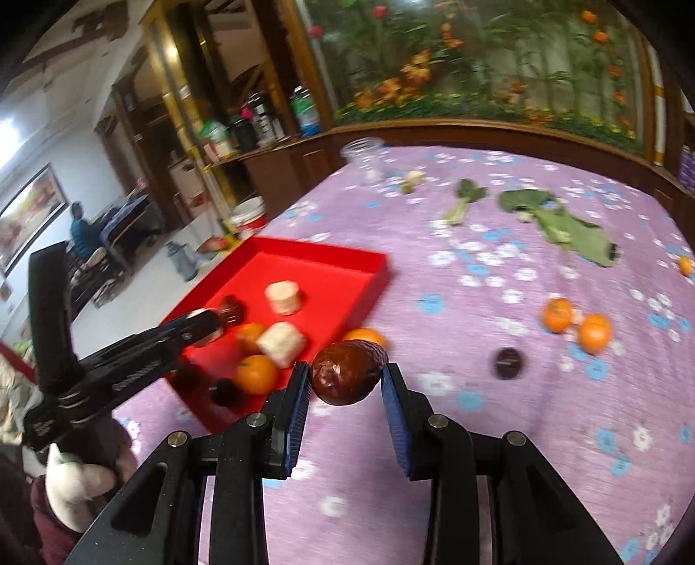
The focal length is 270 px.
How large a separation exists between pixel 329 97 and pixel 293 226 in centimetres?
126.7

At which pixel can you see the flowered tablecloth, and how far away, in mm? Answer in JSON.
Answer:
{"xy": [521, 413], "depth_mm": 155}

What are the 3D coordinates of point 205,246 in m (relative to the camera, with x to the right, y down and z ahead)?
(-1.250, -0.490, 2.153)

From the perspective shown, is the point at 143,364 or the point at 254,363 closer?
the point at 143,364

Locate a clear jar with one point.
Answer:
(365,163)

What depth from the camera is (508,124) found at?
32.74 inches

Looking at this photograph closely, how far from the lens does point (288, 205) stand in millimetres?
1660

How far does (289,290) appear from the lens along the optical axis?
285 mm

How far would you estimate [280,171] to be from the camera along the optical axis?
4.794 feet

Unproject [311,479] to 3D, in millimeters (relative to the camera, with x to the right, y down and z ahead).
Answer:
(-23, 131, 162)

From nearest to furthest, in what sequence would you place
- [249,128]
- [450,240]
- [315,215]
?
[450,240]
[315,215]
[249,128]

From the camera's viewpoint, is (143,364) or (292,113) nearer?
(143,364)

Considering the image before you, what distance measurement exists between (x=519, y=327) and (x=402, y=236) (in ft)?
0.642

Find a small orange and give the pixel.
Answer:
[685, 265]

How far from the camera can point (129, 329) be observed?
5.795 ft

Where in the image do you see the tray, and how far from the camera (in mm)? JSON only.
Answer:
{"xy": [330, 252], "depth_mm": 316}

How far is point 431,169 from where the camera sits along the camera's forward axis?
1.637 ft

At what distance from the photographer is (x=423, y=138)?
3.591 feet

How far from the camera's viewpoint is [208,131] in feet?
4.832

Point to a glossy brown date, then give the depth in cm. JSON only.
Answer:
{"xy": [348, 376], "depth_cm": 10.3}

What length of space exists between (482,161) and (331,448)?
2.014ft

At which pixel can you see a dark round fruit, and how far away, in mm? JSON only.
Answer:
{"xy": [508, 363], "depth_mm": 171}

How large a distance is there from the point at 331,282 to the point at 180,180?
4.642m
